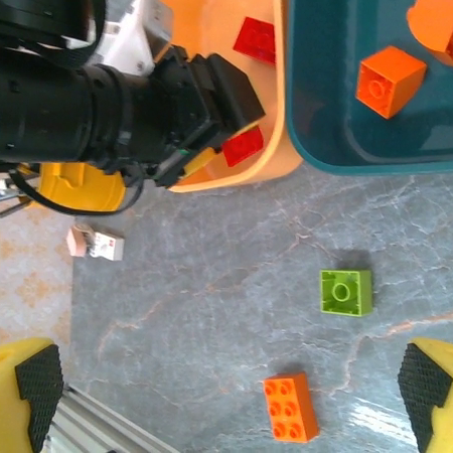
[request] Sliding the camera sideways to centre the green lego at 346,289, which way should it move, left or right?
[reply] Right.
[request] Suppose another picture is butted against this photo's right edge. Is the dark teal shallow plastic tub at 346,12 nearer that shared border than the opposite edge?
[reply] Yes.
